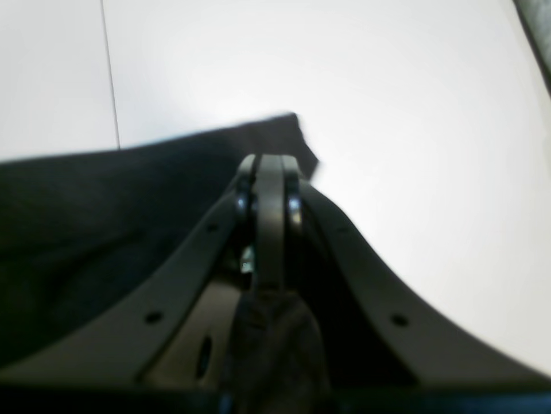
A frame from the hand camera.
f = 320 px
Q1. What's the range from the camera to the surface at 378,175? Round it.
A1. 22 centimeters.

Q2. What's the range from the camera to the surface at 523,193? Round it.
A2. 22 centimeters.

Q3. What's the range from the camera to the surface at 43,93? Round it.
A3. 21 centimeters.

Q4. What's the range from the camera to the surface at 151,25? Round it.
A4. 22 centimeters.

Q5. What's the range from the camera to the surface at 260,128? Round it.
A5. 22 centimeters.

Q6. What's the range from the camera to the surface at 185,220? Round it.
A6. 19 centimeters.

